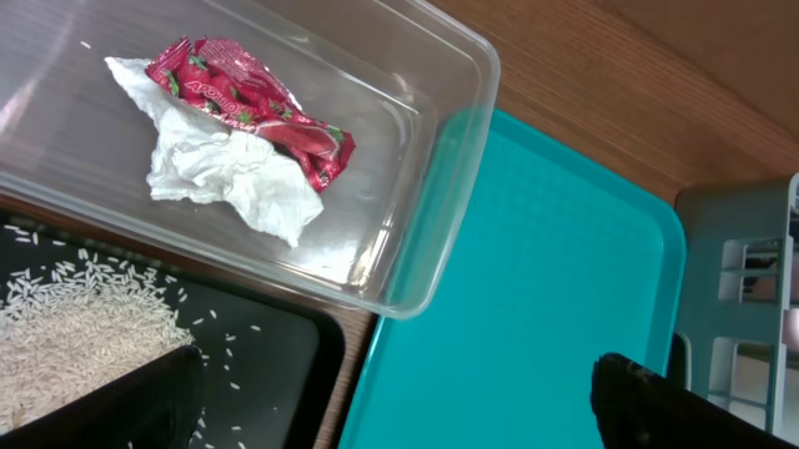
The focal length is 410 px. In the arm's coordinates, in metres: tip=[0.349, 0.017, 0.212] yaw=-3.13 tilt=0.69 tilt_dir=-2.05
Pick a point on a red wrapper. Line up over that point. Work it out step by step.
Red wrapper: at (250, 106)
Going straight down, the gripper lands at: (291, 310)
Gap right in the picture: about -0.036 m
Gap up in the picture: about 0.133 m
Picture right, in the arm's axes = (cos(yaw), sin(yaw)) = (cos(-3.13), sin(-3.13)) = (-1.000, -0.012)
Picture up, in the arm's axes = (-sin(yaw), cos(yaw)) = (0.012, -1.000)
Move = gap right * picture right + gap up * picture up = -0.036 * (-1.000, -0.012) + 0.133 * (0.012, -1.000) = (0.038, -0.133) m
Goal = tip + move = (0.349, 0.017) + (0.038, -0.133) = (0.387, -0.116) m
Distance to move = sqrt(0.038^2 + (-0.133)^2) = 0.138 m
Lined up already (within 0.02 m)? 0.138 >= 0.02, so no
